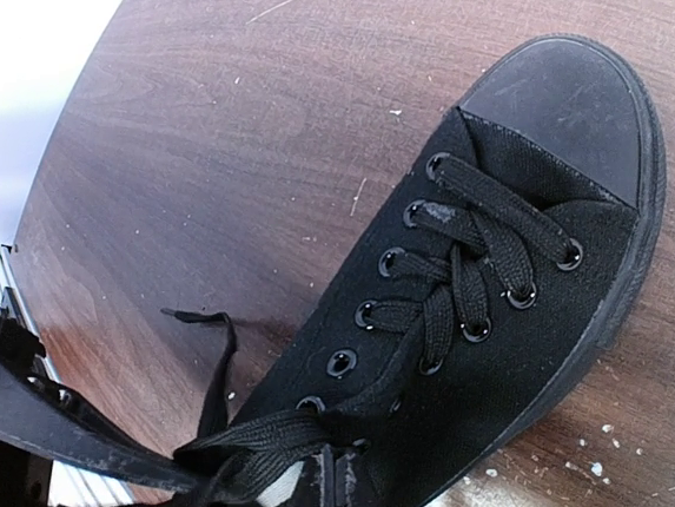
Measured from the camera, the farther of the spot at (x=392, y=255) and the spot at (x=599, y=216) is the spot at (x=392, y=255).
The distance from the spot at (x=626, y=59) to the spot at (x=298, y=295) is 0.184 metres.
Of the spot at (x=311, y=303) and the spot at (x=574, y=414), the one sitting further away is the spot at (x=311, y=303).
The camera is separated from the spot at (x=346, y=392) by 0.103 metres.
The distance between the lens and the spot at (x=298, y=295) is 0.184 metres.
